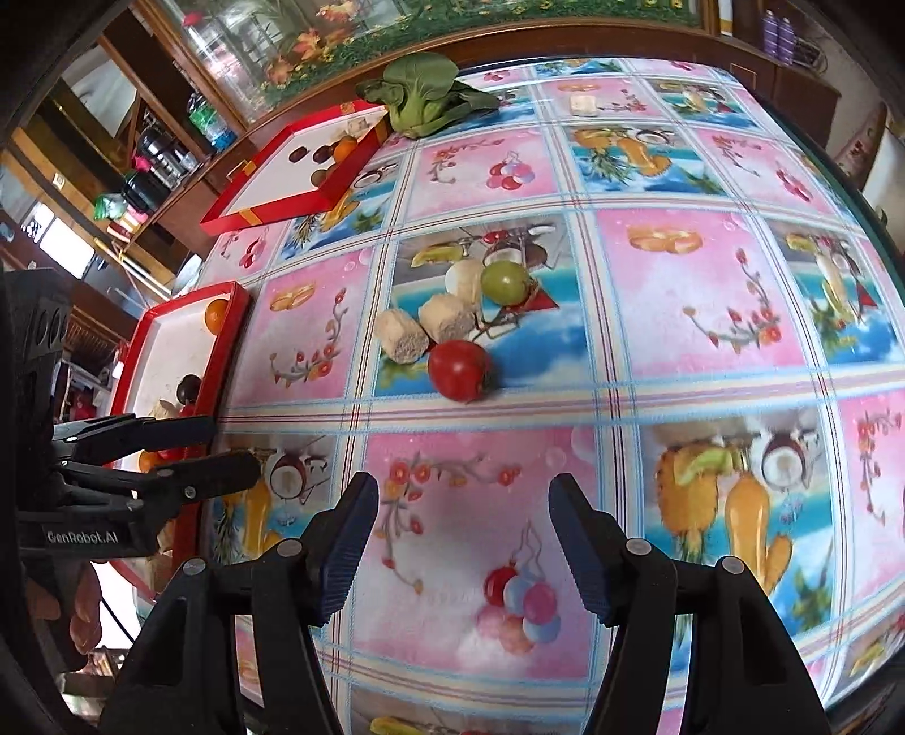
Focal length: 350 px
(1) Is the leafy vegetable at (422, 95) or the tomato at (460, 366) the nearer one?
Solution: The tomato.
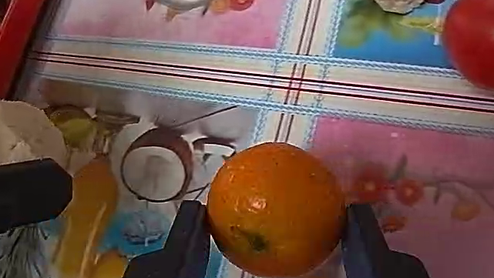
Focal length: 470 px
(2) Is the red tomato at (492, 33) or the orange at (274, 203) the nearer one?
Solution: The orange.
